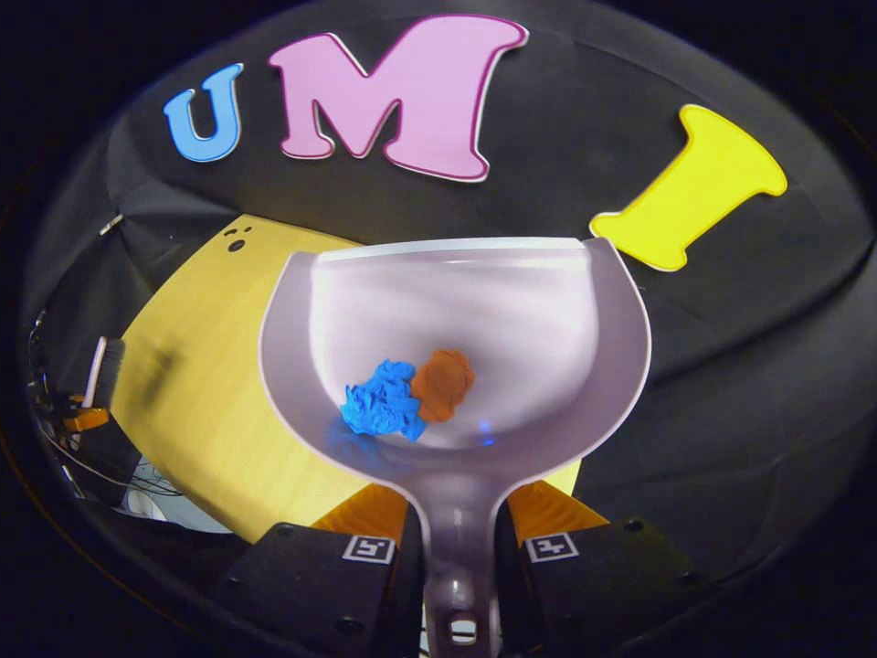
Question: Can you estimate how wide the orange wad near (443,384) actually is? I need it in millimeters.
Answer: 31

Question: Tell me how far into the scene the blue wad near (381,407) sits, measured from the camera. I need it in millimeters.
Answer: 143

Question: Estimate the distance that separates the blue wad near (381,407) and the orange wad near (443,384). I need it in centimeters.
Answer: 3.5

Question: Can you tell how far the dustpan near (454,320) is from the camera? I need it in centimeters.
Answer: 16.2

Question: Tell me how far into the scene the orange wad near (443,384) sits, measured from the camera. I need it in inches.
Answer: 5.9

